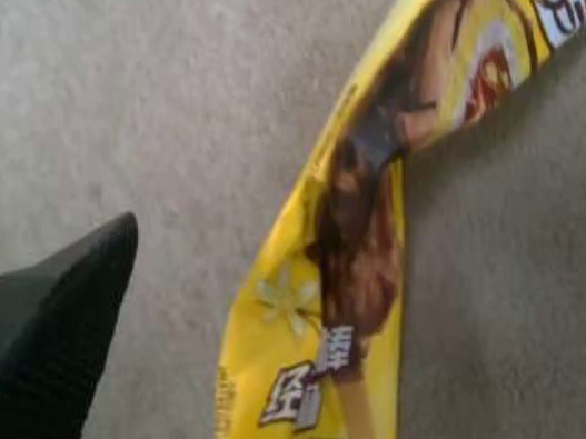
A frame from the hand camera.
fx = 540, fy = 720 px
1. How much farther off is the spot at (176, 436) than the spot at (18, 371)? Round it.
4 inches
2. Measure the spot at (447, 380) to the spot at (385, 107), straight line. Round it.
3 inches
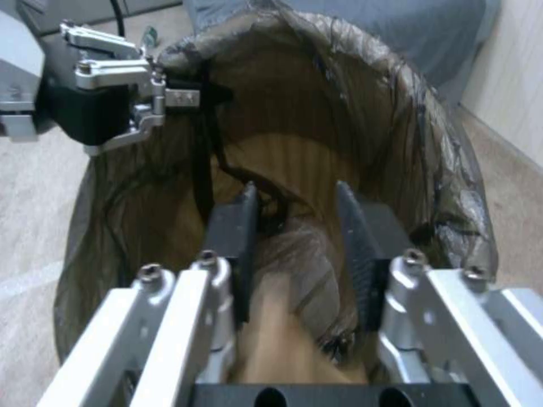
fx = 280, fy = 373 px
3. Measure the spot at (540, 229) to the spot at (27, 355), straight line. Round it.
43 inches
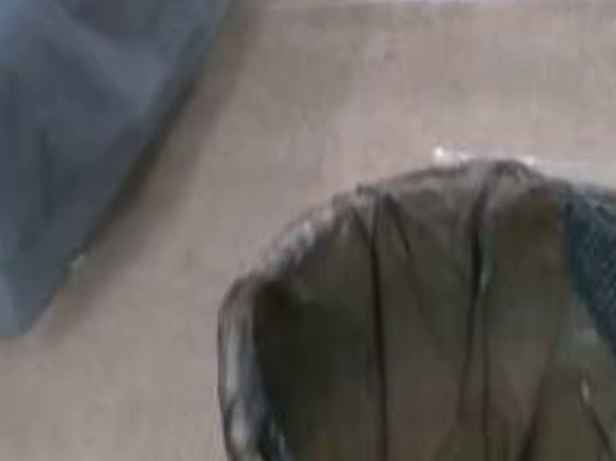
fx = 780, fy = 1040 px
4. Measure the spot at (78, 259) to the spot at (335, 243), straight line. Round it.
22 inches
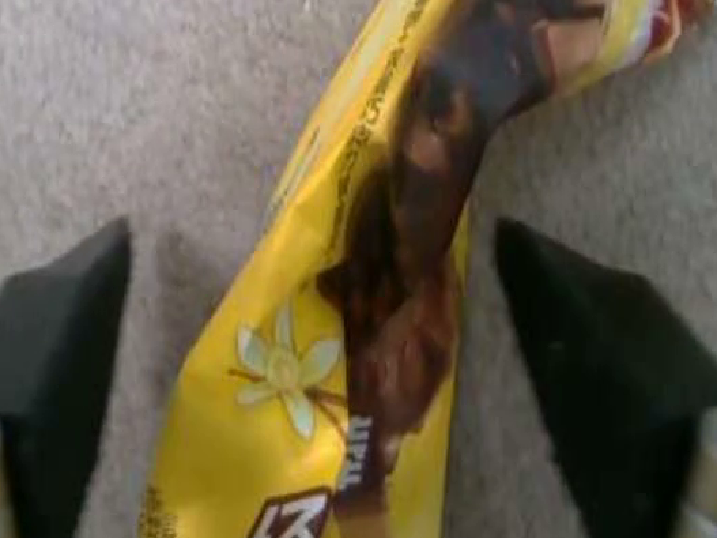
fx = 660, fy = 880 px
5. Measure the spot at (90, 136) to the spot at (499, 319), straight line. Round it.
4 inches
